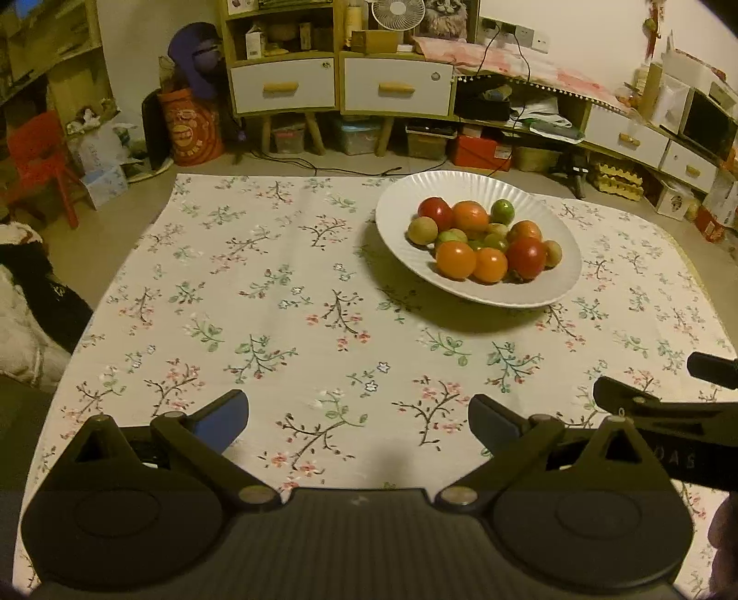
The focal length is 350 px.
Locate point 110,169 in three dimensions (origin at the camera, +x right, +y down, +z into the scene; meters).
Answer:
(-1.029, -0.609, 1.051)

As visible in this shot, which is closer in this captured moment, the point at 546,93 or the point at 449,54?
the point at 449,54

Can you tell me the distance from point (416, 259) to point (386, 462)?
0.535 ft

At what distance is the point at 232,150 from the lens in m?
1.257

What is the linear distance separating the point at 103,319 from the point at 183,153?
47.31 inches

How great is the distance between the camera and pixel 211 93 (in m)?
1.018

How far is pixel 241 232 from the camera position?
0.358 meters

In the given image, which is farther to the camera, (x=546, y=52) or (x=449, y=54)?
(x=546, y=52)

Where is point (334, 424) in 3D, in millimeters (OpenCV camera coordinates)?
(-17, 74, 228)

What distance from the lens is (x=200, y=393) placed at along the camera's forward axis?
0.238 metres

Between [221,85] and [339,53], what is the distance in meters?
0.480

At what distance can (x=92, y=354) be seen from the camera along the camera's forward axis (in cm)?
25.4

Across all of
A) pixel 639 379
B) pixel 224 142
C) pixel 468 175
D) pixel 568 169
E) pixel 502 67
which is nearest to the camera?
pixel 639 379

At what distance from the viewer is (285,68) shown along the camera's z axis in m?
0.910

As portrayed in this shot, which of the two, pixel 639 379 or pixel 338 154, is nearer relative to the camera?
pixel 639 379

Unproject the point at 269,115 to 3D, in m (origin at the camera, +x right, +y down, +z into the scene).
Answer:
(-0.325, -0.732, 1.073)

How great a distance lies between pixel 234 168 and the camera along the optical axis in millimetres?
1162

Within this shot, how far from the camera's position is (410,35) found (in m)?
0.939

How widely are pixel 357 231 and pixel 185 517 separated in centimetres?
33.3

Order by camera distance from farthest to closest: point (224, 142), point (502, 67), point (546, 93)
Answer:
point (224, 142)
point (546, 93)
point (502, 67)

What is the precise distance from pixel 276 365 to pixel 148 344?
4.93 inches

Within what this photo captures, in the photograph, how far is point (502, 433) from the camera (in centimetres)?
10.5

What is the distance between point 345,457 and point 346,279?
161mm
